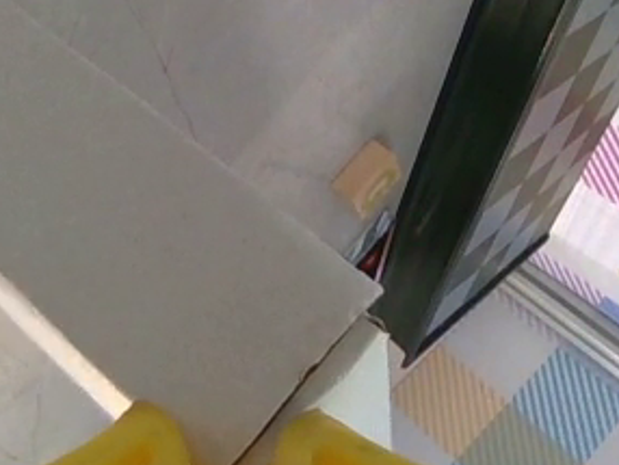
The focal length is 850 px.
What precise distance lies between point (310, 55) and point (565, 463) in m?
0.679

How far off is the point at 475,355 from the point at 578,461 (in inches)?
5.45

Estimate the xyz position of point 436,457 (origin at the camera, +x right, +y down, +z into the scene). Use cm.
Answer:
(12.1, 21.7, 86.9)

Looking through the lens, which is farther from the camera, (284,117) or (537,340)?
(537,340)

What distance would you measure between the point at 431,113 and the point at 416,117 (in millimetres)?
15

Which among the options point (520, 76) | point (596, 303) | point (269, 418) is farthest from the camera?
point (596, 303)

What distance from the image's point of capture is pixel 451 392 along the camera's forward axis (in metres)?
0.908

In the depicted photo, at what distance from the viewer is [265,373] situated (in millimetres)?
94

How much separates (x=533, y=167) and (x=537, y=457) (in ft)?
1.521

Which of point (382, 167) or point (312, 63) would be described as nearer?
point (312, 63)

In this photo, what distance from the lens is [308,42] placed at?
306mm

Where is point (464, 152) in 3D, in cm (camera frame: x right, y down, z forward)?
(7.9, -4.2, 44.7)

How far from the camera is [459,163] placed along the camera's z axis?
454 mm

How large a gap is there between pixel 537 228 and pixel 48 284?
0.557m

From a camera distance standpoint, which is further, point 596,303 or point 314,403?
point 596,303

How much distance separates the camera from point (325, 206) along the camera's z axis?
416mm

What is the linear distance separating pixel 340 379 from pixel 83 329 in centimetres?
3.0

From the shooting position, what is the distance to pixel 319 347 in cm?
9.5

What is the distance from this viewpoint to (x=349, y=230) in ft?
1.515

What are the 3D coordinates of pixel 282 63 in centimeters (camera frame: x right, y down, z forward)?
(-1.0, -6.1, 30.2)

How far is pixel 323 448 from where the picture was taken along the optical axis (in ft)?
0.278

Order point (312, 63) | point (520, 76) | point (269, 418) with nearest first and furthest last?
1. point (269, 418)
2. point (312, 63)
3. point (520, 76)

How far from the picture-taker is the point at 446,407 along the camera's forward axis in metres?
0.898
